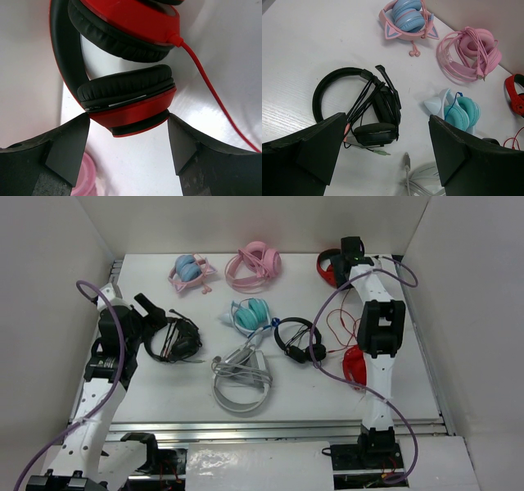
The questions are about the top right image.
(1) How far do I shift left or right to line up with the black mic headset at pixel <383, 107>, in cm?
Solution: left 1.5 centimetres
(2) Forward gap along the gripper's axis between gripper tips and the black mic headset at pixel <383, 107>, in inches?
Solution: 4.5 inches
